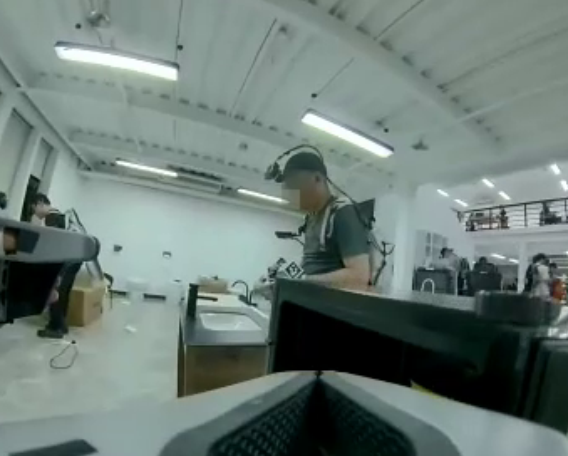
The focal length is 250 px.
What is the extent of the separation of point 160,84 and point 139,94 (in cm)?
38.4

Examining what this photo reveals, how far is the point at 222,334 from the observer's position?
104.5 cm

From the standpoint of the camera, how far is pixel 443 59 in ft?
5.527

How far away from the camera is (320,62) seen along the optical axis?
213.8 cm

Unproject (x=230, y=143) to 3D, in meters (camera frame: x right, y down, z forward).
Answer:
(-0.930, -1.441, 4.240)

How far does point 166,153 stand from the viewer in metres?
4.780

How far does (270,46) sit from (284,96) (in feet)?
2.434

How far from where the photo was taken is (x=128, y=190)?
5344 mm

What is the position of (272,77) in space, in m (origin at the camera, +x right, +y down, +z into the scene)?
(-0.157, -1.580, 2.484)

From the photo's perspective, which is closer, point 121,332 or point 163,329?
point 121,332

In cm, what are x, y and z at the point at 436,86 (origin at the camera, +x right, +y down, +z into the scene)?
(141.8, -140.7, 199.5)

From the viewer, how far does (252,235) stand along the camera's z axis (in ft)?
19.029

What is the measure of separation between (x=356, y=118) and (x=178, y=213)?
4.335 metres

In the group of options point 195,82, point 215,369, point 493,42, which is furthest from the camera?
point 195,82

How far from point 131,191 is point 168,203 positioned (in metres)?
0.890

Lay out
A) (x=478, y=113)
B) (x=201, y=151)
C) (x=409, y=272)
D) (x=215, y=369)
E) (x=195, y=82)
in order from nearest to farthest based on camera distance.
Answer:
(x=215, y=369) → (x=478, y=113) → (x=195, y=82) → (x=409, y=272) → (x=201, y=151)

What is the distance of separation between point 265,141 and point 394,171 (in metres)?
2.242

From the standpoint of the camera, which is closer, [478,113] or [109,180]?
[478,113]

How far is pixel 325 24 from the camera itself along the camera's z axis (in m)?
1.556

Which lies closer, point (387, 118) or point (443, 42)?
point (443, 42)

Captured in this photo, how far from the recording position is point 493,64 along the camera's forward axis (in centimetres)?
150.7

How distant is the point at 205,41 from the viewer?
2.069 m

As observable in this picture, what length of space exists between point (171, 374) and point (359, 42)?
3271 millimetres
